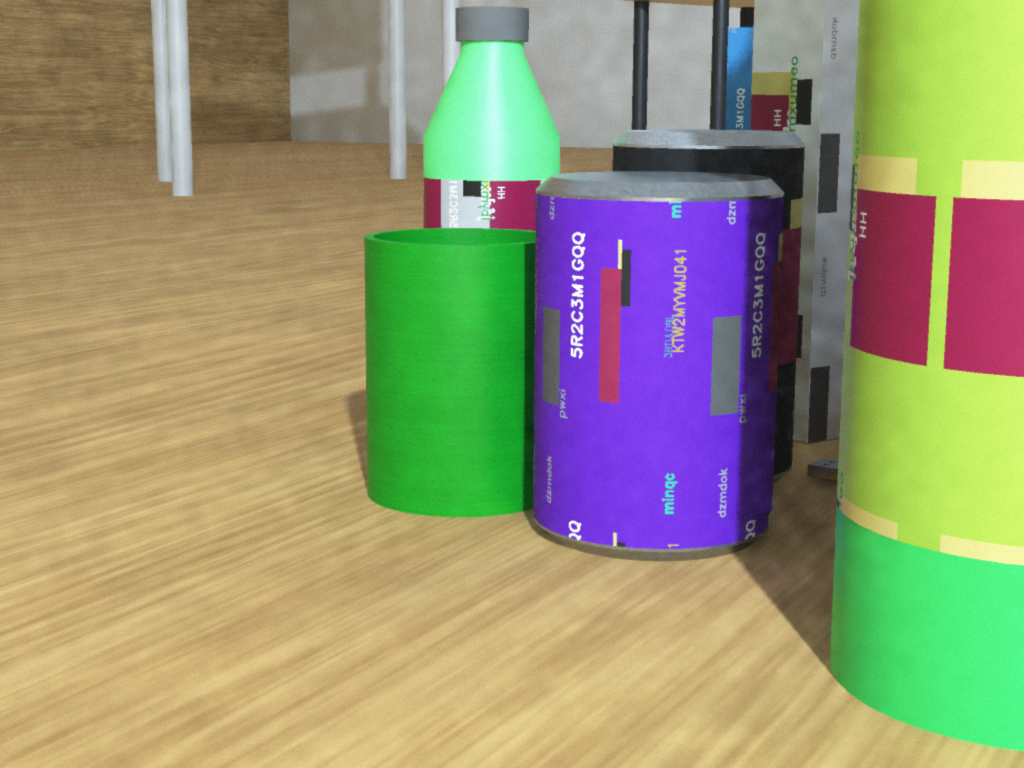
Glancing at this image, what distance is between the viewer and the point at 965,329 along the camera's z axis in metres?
0.307

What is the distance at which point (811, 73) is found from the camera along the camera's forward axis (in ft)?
1.878

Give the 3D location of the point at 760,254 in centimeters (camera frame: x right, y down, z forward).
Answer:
(7.1, -3.7, 43.5)

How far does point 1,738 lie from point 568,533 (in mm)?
183

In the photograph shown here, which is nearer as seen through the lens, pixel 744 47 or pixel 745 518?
pixel 745 518

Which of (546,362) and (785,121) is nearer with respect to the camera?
(546,362)

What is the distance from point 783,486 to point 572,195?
15.4 centimetres

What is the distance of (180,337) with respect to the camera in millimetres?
853

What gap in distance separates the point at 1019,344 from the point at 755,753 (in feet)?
0.325

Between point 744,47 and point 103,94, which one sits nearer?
point 744,47

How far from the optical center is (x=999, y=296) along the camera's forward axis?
302 millimetres

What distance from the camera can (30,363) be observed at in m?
0.768

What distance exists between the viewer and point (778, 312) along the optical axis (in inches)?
17.84

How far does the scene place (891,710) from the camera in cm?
33.2

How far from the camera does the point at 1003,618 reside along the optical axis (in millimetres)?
312

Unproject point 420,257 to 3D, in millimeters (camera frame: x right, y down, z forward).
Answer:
(-29, -40, 476)

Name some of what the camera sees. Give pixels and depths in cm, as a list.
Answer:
- mug [450,370]: 48.1 cm

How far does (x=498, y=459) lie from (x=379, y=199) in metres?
1.566
